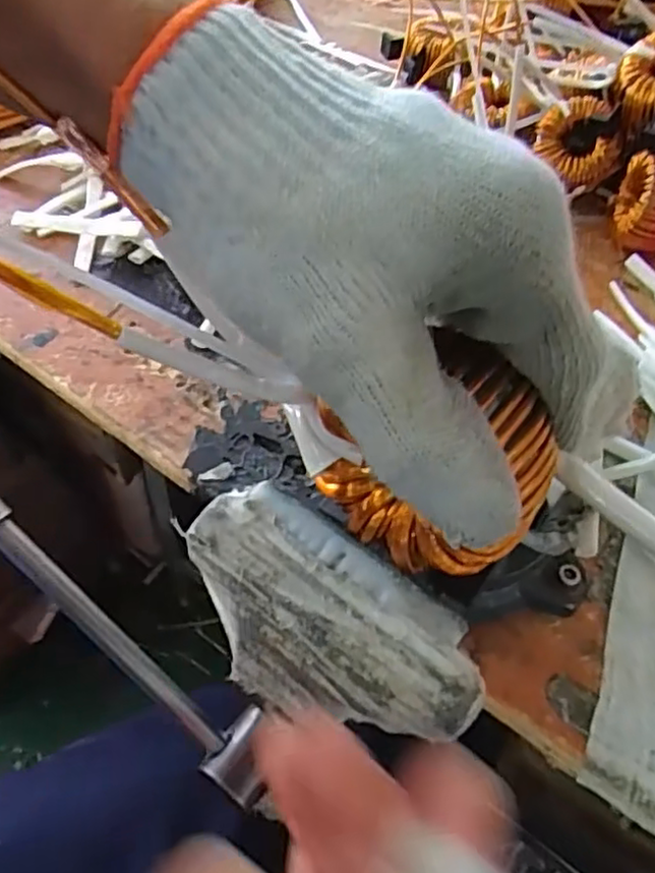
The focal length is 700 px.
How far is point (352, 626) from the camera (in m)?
0.21
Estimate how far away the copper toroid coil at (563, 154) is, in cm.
54.1
